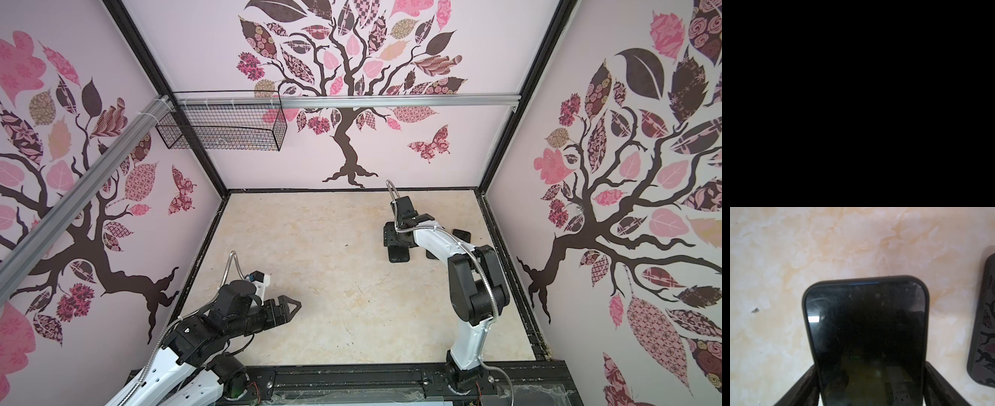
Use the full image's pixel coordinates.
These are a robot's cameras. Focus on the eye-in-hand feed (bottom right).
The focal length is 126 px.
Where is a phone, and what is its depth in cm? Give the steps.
Pixel: (865, 327)
Edge pixels: (809, 345), (926, 345)
Size in pixels = 926 - 809 = 117 px
Actual size ~ 7.7 cm
Depth = focal length * actual size / size in pixels = 126 * 7.7 / 117 = 8.3 cm
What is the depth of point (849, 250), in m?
0.178
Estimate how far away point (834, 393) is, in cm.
8.9
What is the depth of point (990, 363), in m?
0.149
